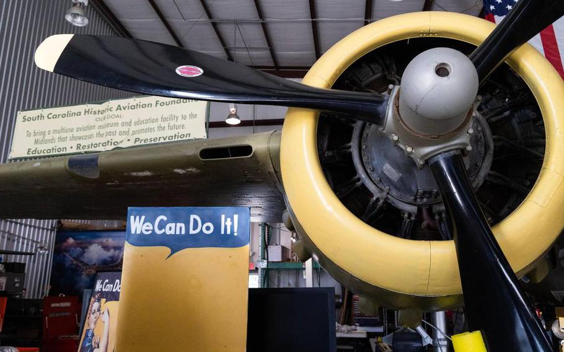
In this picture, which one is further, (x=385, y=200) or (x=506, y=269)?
(x=385, y=200)

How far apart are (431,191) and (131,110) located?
2.67 m

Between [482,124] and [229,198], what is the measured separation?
7.53 ft

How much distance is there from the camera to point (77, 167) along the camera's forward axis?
3.20m

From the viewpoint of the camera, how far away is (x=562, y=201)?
1.83 meters

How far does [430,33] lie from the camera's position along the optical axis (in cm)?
221

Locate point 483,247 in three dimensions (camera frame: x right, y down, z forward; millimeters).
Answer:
(779, 276, 1604)

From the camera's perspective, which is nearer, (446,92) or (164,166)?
(446,92)

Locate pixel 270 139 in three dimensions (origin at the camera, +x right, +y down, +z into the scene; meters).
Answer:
(-0.07, -0.22, 2.52)

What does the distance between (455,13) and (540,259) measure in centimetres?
131

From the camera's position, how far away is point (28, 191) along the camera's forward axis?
3.76 metres

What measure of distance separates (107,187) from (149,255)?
1.97m

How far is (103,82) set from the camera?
209cm

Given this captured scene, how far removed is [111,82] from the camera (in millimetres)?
2111

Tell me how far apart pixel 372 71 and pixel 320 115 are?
0.44 meters

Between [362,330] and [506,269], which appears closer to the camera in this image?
[506,269]

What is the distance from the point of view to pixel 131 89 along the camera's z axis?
2.08 metres

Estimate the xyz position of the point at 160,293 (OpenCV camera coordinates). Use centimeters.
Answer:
(-51, 49, 175)

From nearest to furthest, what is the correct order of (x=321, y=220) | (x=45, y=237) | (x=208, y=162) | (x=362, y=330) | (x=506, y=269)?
1. (x=506, y=269)
2. (x=321, y=220)
3. (x=208, y=162)
4. (x=362, y=330)
5. (x=45, y=237)

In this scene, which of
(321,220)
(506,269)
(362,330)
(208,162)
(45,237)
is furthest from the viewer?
(45,237)

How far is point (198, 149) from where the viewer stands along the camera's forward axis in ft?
9.04

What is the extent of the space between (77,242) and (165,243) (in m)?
11.4

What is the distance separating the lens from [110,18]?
39.5ft
